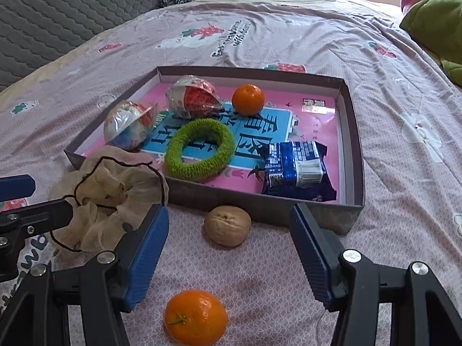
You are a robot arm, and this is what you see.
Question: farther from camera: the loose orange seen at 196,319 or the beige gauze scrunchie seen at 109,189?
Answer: the beige gauze scrunchie

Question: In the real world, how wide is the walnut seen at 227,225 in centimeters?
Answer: 3.5 centimeters

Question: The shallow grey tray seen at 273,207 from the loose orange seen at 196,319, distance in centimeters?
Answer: 9.6 centimeters

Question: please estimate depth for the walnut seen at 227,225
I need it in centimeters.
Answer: 16.8 centimeters

